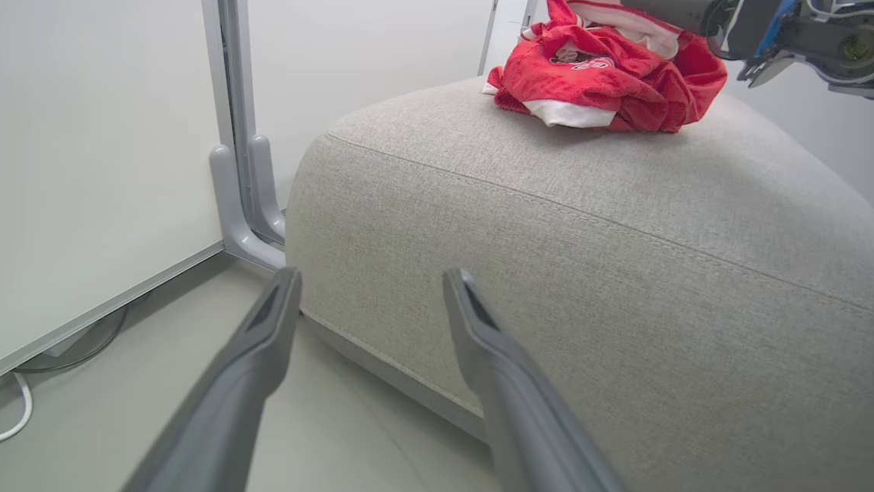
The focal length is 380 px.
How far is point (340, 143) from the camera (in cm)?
38.0
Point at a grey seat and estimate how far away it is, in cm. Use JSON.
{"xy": [666, 253], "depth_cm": 24.6}
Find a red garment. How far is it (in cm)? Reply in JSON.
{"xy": [581, 74], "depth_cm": 29.5}
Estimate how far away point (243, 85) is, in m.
0.580
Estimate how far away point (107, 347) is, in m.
0.543
